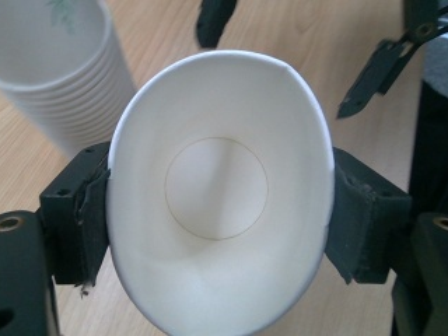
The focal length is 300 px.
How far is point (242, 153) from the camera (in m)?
0.12
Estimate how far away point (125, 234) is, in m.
0.09
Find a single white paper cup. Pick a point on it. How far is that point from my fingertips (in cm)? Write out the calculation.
Where the fingertips would meet: pixel (219, 185), depth ≈ 11.2 cm
Single white paper cup: pixel (220, 192), depth ≈ 12.0 cm
Ahead = object depth - fingertip depth = 12.0 - 11.2 = 0.8 cm
Right of the fingertips ≈ 0.1 cm
Down from the fingertips ≈ 0.3 cm
Distance = sqrt(ahead^2 + right^2 + down^2) = sqrt(0.8^2 + 0.1^2 + 0.3^2) = 0.9 cm
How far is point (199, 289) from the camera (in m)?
0.10
